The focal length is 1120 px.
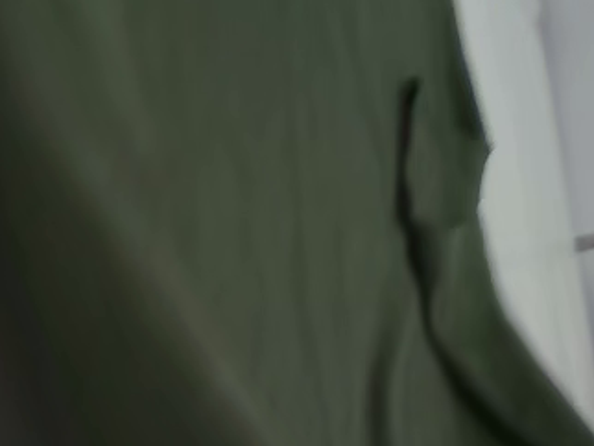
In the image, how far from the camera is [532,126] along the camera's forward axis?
3.156ft

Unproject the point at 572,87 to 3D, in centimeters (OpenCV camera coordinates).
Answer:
(25.1, -12.4, 105.0)

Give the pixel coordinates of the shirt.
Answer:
[211,247]

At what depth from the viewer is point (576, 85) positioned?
1050mm

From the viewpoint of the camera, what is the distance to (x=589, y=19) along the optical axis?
1061 mm

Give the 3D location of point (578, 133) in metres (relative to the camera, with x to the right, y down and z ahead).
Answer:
(0.253, -0.081, 1.037)

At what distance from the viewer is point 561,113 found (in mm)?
1048

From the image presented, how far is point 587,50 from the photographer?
1054 mm

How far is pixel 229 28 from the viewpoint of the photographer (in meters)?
0.390

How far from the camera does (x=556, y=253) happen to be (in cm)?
93.9

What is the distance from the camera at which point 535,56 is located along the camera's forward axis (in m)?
1.041
